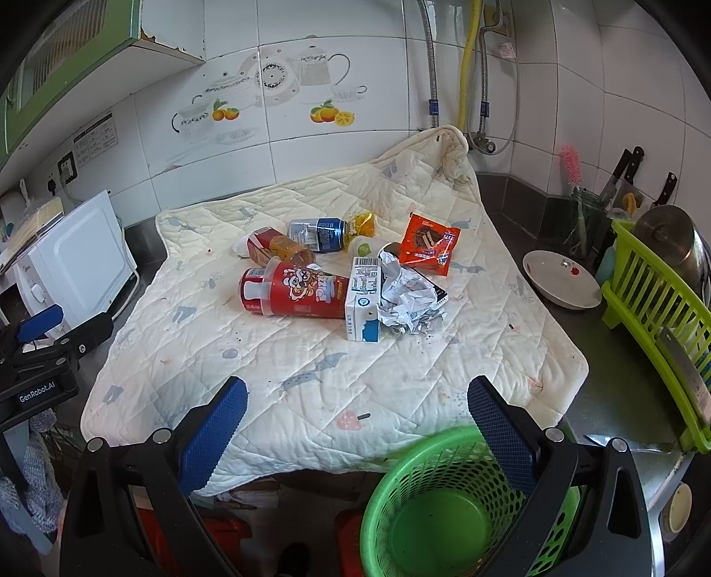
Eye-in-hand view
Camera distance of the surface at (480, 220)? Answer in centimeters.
~51.7 centimeters.

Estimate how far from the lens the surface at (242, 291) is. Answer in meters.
~0.367 meters.

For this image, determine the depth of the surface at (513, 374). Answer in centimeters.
~29.6 centimeters.

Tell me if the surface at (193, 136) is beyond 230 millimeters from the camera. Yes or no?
Yes.

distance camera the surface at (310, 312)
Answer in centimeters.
~37.2 centimeters.

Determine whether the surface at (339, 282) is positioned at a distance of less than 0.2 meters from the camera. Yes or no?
No.

